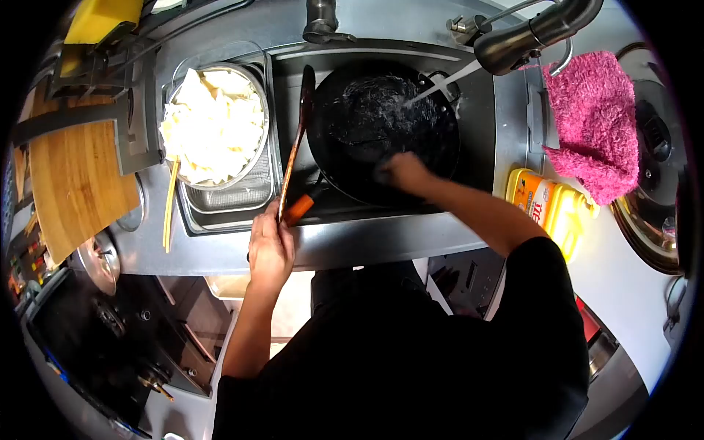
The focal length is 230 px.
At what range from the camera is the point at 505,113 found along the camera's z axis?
0.368 metres

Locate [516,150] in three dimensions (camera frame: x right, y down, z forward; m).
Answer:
(0.391, -0.167, 0.398)

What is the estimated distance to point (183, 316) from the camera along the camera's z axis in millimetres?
863

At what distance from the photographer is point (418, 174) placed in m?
0.407

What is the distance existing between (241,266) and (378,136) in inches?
18.10

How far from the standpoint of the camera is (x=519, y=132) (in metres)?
0.385

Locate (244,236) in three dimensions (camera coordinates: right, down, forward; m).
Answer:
(-0.222, 0.030, 0.444)

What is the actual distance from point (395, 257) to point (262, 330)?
1.402 ft

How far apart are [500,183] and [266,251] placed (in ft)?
1.652

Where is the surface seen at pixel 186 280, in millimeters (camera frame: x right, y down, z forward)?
(-843, 301, 922)

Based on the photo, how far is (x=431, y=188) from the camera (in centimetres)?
39.1

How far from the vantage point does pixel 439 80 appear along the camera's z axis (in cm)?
51.2

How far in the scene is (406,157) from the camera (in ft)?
1.448

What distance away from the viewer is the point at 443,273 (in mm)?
1398

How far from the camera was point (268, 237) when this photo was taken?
1.093 ft
